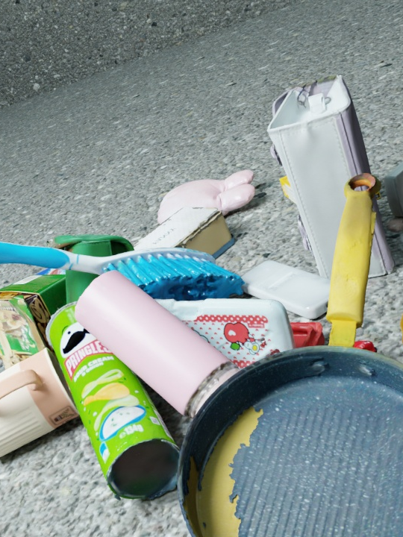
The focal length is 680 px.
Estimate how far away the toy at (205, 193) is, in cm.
106.9
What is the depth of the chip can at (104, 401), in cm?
66.9
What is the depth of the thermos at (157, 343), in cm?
63.6
